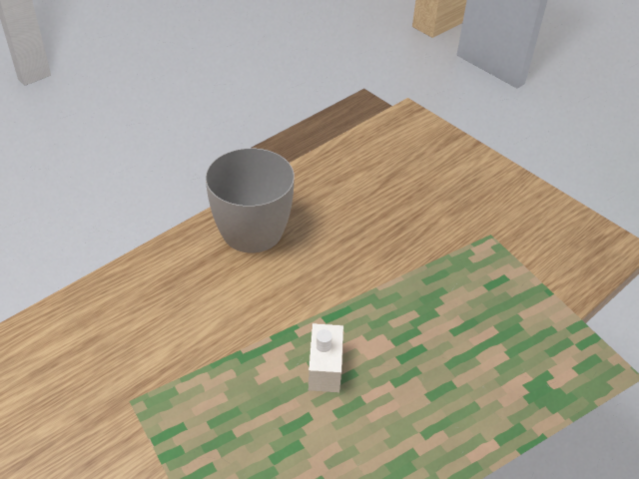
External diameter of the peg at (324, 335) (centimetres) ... 1.9
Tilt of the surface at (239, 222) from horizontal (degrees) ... 85
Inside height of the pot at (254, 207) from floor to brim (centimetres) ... 10.4
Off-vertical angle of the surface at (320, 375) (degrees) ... 2
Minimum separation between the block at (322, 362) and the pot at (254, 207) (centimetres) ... 16.5
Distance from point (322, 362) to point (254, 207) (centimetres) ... 23.1
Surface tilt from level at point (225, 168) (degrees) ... 87
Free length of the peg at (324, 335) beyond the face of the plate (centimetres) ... 2.0
